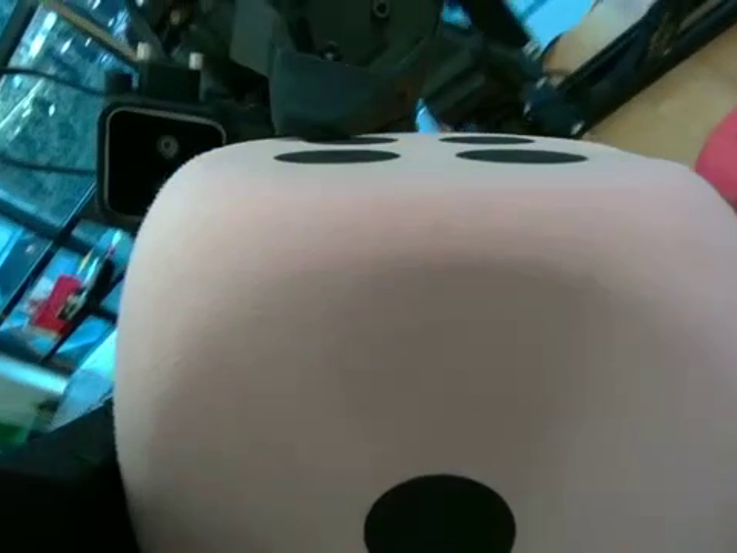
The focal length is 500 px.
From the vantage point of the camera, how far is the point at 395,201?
0.184 ft

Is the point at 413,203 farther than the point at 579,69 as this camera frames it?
No

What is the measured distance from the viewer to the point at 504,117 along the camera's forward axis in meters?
0.517

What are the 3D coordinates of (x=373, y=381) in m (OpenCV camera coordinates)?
(0.001, 0.011, 0.053)

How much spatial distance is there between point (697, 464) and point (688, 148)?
46.9 cm

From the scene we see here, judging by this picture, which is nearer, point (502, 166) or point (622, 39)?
point (502, 166)

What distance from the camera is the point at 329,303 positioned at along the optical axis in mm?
53

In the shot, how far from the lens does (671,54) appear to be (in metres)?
0.499

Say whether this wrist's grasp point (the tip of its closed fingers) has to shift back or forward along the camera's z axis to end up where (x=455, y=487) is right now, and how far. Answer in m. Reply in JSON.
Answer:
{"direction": "back", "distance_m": 0.055}

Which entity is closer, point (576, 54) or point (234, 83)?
point (234, 83)

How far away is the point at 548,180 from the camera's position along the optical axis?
0.194ft

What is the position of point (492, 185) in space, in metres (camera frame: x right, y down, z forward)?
(0.014, -0.010, 0.058)

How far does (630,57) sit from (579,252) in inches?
22.66

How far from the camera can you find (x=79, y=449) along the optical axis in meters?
0.060

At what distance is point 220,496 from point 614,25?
0.679 meters

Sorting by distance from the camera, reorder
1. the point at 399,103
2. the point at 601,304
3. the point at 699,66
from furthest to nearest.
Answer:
1. the point at 699,66
2. the point at 399,103
3. the point at 601,304

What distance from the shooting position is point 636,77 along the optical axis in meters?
0.513

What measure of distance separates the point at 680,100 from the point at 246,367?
1.781ft

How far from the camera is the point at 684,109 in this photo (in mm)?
460

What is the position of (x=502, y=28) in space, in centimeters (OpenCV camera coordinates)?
(12.2, -22.7, 45.8)

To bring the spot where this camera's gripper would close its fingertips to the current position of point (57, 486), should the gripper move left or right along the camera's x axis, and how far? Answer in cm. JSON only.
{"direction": "left", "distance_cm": 3.8}

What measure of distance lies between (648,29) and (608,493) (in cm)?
60.5

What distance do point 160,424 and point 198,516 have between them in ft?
0.038

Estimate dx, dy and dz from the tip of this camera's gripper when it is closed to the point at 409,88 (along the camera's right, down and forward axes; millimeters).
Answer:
(8, -84, 59)

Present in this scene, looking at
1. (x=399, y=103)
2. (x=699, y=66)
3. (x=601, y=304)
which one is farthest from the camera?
(x=699, y=66)

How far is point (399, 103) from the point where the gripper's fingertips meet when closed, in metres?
0.098

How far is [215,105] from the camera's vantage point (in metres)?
0.189
